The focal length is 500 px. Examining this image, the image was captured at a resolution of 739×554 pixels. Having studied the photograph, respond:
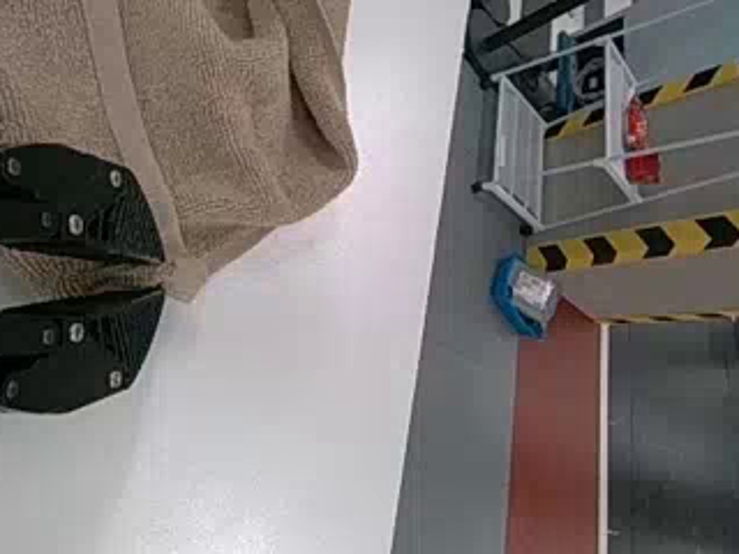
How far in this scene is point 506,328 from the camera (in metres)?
2.03

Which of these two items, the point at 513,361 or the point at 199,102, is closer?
the point at 199,102

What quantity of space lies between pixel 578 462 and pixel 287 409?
2.44 meters

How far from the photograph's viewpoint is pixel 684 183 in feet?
6.08

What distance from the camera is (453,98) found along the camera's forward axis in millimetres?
413

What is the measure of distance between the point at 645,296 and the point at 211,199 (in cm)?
242.5

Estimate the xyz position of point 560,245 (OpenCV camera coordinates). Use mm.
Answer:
(775, -128, 2110)

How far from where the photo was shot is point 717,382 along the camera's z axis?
4.53 meters

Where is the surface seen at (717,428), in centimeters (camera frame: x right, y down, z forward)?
(283.9, 124.2, 430.3)

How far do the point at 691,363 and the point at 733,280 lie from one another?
7.705ft

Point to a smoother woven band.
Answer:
(118,93)

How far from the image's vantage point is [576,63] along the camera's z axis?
7.966 feet

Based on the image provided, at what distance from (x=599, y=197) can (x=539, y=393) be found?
0.84 m

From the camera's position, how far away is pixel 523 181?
2121 mm

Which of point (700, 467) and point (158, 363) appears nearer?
point (158, 363)

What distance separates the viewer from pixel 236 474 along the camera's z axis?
22.9cm

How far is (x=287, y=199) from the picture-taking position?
25.7 cm

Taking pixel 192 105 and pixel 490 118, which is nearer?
pixel 192 105
